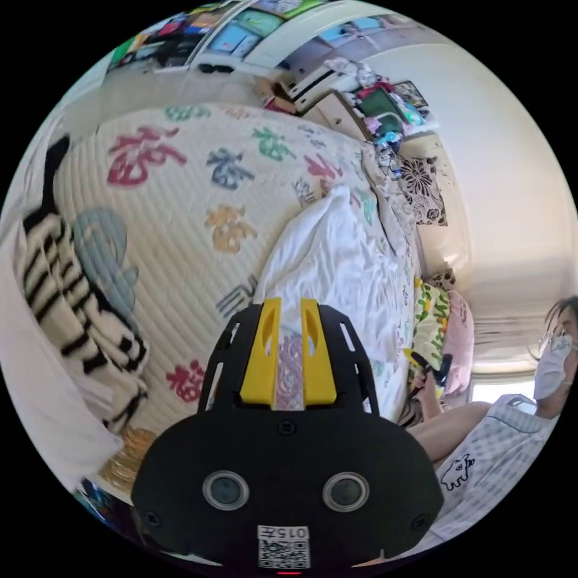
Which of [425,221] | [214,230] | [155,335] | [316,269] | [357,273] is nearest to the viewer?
[155,335]

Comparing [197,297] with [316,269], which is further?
[316,269]

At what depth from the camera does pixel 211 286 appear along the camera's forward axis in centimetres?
18.6

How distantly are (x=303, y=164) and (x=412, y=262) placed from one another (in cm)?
109.9

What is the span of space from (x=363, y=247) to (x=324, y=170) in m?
0.238

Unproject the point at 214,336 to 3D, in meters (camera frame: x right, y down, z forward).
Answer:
(-0.092, 0.051, 0.185)

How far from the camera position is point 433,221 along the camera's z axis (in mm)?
1052

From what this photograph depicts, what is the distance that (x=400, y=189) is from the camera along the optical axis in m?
0.931

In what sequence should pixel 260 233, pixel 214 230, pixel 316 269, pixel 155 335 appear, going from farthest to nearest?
pixel 316 269 > pixel 260 233 > pixel 214 230 > pixel 155 335

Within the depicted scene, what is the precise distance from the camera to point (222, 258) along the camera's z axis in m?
0.195

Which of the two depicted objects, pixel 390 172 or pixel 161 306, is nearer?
pixel 161 306

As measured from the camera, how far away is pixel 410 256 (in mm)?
998

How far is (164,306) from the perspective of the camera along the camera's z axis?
154mm

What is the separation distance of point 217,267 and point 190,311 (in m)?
0.061

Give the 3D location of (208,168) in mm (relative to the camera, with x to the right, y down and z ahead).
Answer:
(-121, -180, 184)

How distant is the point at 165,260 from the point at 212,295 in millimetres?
69

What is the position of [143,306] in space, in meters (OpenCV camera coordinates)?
(-0.160, 0.013, 0.140)

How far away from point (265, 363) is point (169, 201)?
212mm

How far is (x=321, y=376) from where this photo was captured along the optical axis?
2.70 inches

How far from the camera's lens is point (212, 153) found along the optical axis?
187 millimetres

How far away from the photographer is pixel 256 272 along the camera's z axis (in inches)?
8.77

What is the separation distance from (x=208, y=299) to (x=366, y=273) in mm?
399

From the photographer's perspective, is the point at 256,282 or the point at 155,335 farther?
the point at 256,282
